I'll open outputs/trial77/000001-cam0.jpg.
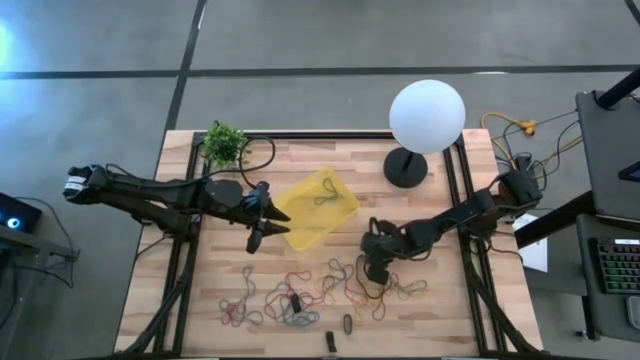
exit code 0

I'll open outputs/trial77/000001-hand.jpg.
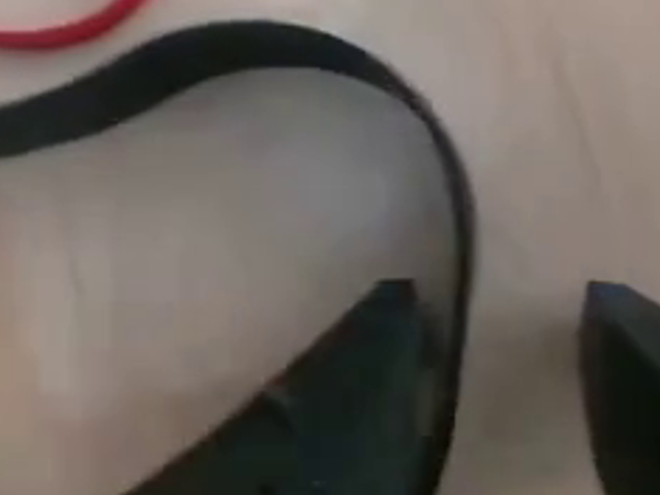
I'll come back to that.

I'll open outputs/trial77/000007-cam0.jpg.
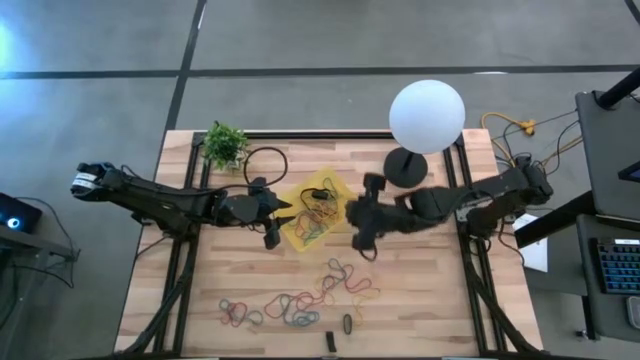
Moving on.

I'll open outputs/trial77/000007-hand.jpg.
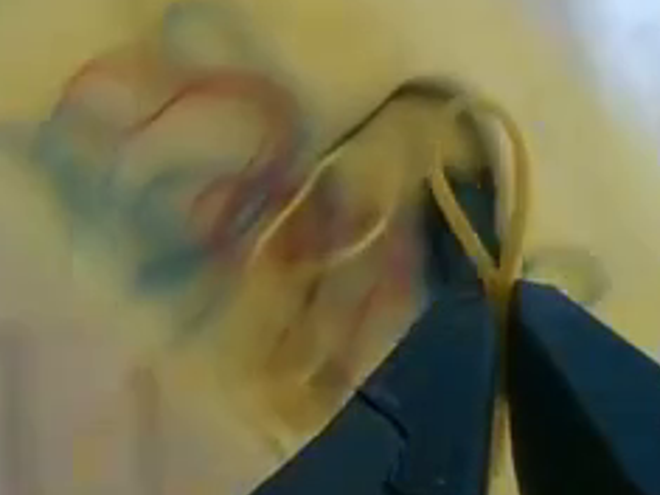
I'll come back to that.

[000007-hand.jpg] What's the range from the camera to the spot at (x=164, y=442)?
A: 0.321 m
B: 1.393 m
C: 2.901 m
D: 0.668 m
A
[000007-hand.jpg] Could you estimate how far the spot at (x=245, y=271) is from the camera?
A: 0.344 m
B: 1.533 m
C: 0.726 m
A
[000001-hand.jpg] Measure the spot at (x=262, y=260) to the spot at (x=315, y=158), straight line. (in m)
0.014 m
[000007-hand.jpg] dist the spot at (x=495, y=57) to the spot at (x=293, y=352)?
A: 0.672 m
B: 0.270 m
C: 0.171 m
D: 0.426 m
C
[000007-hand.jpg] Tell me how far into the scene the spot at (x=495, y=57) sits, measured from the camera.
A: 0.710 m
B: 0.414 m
B
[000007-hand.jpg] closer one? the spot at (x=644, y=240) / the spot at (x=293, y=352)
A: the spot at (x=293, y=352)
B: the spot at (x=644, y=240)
A
